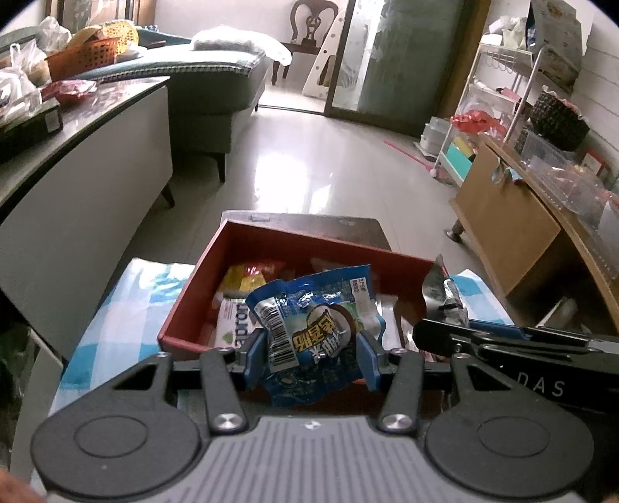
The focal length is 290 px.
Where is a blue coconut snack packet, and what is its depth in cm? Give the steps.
Pixel: (312, 317)
Edges: (308, 276), (331, 390)
Span in the image = √((331 − 308)² + (390 − 276)²) = 116 px
Real span ≈ 6.3 cm
Depth = focal length × real span / span in the image = 290 × 6.3 / 116 = 15.8 cm
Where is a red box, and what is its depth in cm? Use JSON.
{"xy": [194, 327], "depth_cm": 25.5}
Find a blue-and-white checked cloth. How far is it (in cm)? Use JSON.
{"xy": [119, 337], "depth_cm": 25.0}
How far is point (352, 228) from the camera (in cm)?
48.0
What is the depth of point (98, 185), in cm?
37.8
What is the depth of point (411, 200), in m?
1.065
